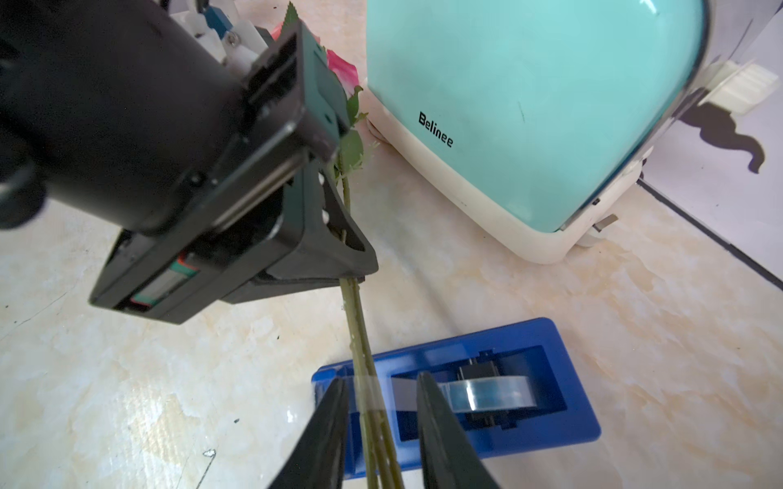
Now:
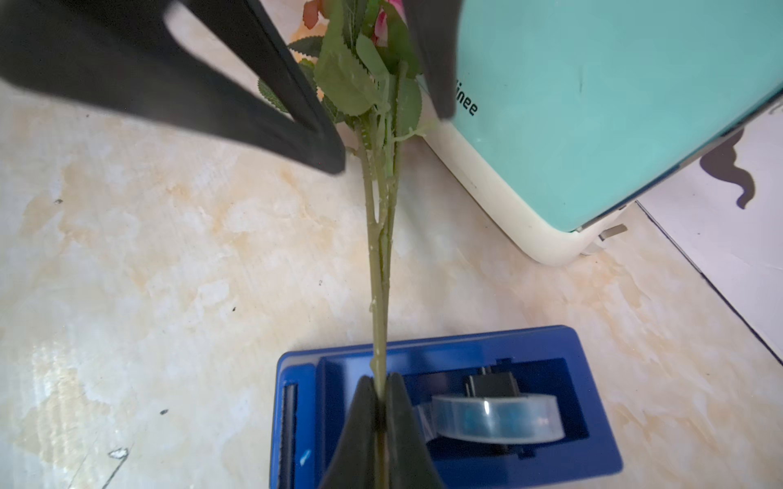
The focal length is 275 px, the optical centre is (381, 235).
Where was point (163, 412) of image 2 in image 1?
[236, 421]
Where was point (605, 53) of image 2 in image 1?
[535, 90]
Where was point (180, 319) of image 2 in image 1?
[240, 350]
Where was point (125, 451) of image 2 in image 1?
[213, 451]
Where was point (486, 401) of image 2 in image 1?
[462, 383]
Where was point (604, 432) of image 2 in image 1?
[580, 403]
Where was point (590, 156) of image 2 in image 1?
[547, 168]
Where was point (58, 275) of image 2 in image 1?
[156, 327]
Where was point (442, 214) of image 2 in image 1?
[441, 233]
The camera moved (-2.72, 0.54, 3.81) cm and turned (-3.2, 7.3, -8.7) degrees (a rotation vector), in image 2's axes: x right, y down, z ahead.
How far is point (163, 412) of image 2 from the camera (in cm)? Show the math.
In image 1: (236, 421)
Lens distortion: small, but non-square pixels can throw off triangulation
Estimated depth ≈ 14.2 cm
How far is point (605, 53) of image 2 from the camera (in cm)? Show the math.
In image 1: (535, 90)
Lens distortion: small, but non-square pixels can throw off triangulation
Estimated depth ≈ 13.6 cm
